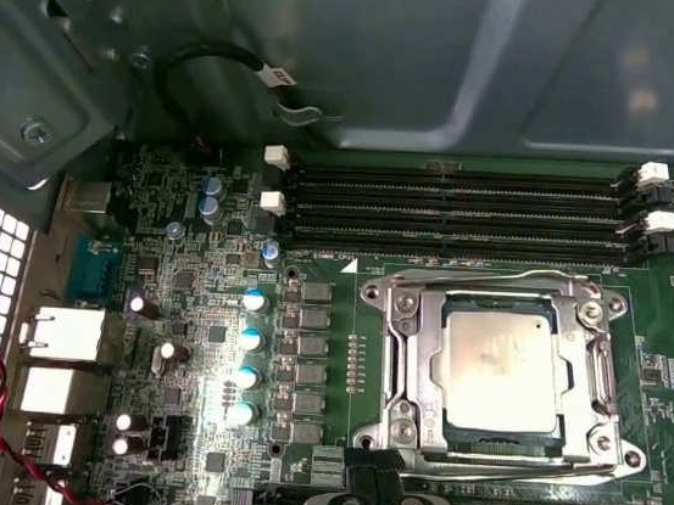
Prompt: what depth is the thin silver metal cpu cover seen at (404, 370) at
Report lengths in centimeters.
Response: 17.4 centimeters.

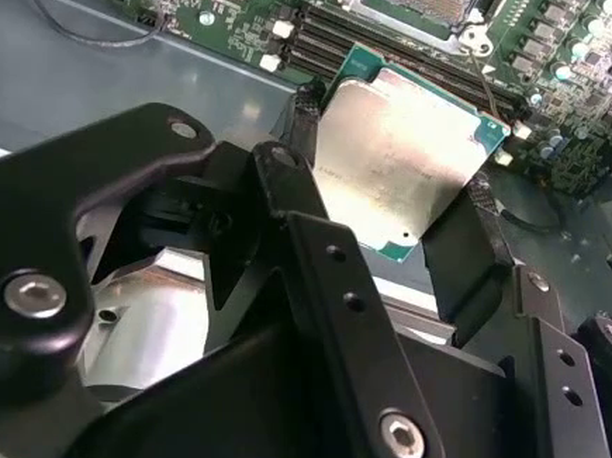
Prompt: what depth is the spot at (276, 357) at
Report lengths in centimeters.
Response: 7.6 centimeters.

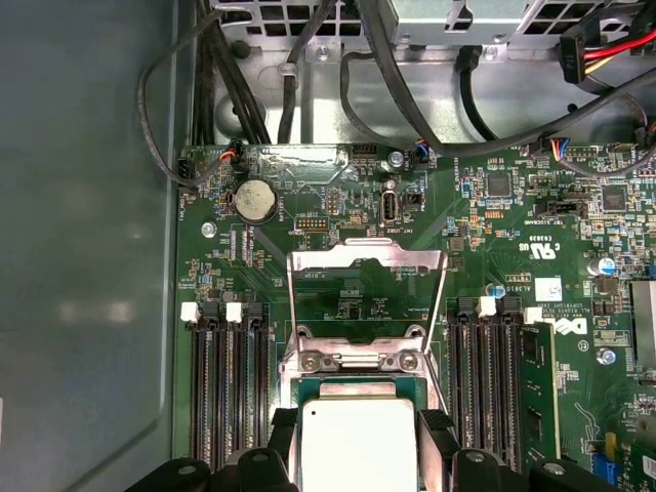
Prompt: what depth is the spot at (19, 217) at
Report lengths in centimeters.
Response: 10.4 centimeters.

